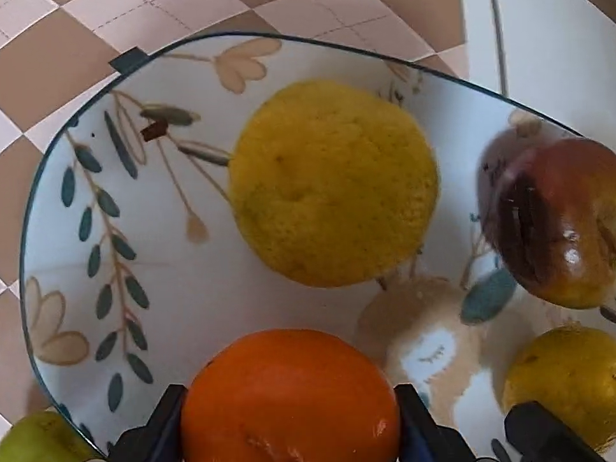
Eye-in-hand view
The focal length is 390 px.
which way should the brownish fruit at (563,225) move sideways to be horizontally centered in the image? one word please. left
is the large orange at (290,417) down or up from the brownish fruit at (563,225) in the frame down
In image coordinates, is the yellow fruit at (333,173) located right or left of the brownish fruit at (563,225)? left
Quick check: is the yellow fruit at (333,173) too wide for fingers that open to 10cm? Answer yes or no. No
